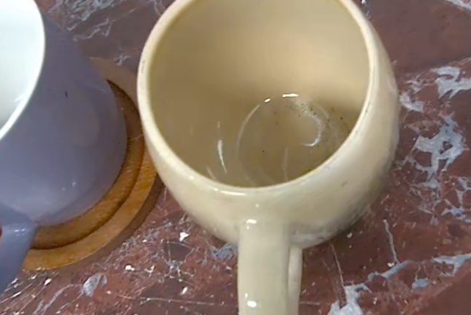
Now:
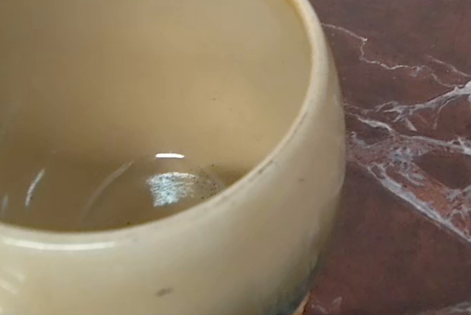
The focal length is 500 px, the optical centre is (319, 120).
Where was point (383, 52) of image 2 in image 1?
out of view
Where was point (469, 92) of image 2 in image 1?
out of view
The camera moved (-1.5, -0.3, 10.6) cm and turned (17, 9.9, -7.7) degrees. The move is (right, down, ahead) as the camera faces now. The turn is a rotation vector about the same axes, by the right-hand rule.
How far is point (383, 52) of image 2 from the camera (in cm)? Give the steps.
Match in image 1: out of view, so can't triangulate
Depth ≈ 25.2 cm
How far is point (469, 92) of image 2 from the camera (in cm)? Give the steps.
Match in image 1: out of view, so can't triangulate
Depth ≈ 24.4 cm
